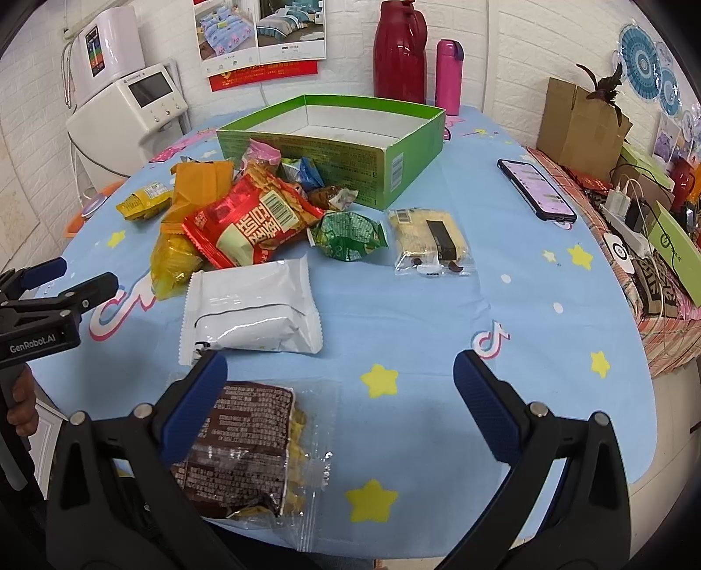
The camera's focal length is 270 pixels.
The pink bottle at [448, 73] is how far from the camera? Measure in inches.
17.6 inches
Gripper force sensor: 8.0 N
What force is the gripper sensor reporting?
8.0 N
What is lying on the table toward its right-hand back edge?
A smartphone
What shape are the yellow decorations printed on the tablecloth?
Five-pointed stars
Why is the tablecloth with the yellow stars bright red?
The tablecloth is actually light blue, not red.
